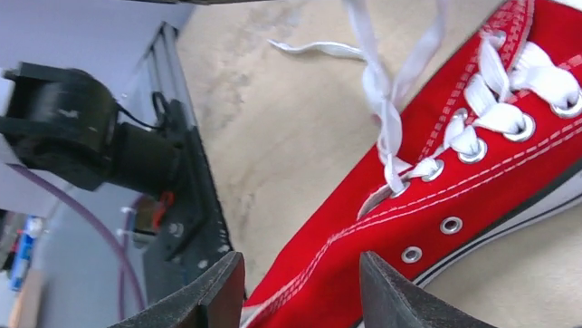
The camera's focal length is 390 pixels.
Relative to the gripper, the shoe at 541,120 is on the right.
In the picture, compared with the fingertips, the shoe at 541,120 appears higher.
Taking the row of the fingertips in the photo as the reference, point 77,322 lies below it.
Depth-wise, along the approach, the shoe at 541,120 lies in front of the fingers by 0.023 m.
